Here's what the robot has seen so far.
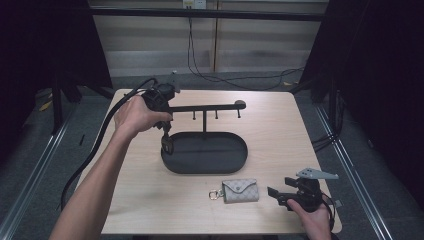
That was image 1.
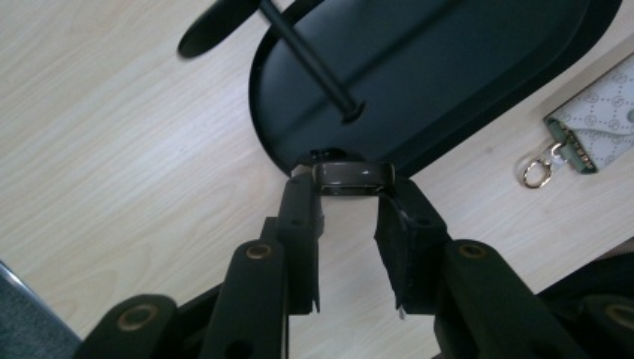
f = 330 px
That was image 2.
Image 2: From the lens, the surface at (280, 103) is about 0.26 m away.
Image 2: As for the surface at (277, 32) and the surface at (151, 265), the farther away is the surface at (151, 265).
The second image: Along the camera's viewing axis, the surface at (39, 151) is 0.26 m out.
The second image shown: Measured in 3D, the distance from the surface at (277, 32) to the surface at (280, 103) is 0.05 m.
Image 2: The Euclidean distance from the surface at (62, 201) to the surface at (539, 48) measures 0.41 m.
